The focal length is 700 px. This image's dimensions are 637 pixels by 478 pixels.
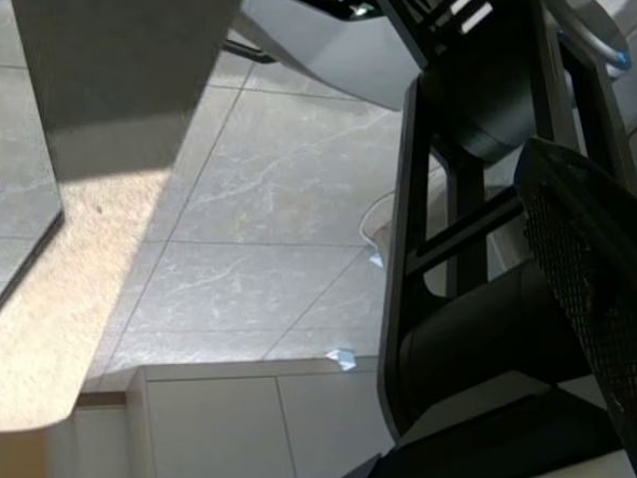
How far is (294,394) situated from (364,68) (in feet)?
5.93

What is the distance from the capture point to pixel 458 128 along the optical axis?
0.69 meters

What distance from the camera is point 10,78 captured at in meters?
1.15

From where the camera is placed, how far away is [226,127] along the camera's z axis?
1.45m

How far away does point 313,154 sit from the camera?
1.59m

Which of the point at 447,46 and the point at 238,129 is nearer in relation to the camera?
the point at 447,46

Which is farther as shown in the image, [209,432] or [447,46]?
[209,432]

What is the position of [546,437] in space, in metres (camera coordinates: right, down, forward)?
(0.104, 0.093, 0.358)

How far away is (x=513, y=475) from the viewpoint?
0.36 m

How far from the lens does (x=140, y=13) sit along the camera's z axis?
8.1 cm

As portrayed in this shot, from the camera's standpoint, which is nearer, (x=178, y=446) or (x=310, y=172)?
(x=310, y=172)

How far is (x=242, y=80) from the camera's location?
1.33 metres

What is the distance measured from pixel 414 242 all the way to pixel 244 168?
1050mm

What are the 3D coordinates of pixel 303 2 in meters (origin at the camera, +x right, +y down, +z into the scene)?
(-0.021, -0.306, 0.893)

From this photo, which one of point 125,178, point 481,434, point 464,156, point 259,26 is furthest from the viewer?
point 259,26

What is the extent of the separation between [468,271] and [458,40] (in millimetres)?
283

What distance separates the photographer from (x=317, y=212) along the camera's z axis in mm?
1802

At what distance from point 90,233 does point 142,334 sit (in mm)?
2217

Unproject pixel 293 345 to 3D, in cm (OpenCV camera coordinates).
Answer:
(-10.3, 37.7, 254.6)

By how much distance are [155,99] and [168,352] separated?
2.40m

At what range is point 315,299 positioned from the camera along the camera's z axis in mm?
2254

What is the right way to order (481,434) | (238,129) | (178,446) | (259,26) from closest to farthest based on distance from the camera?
(481,434)
(259,26)
(238,129)
(178,446)

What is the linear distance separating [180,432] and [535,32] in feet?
6.78
